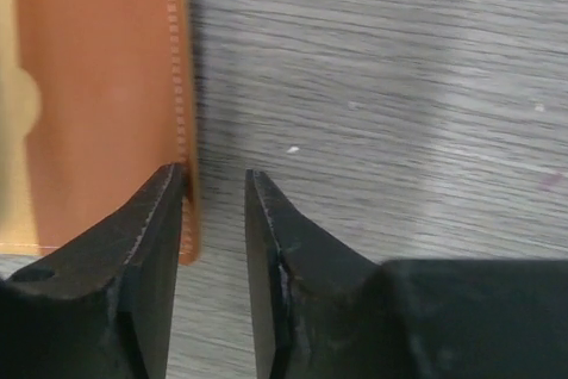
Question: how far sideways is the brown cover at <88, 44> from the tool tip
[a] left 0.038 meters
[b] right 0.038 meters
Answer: a

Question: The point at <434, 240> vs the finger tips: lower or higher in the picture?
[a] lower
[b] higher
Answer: a

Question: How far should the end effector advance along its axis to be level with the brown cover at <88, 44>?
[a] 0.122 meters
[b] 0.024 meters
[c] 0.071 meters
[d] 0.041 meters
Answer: d

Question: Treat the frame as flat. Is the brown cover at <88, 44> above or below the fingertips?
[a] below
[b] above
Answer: b

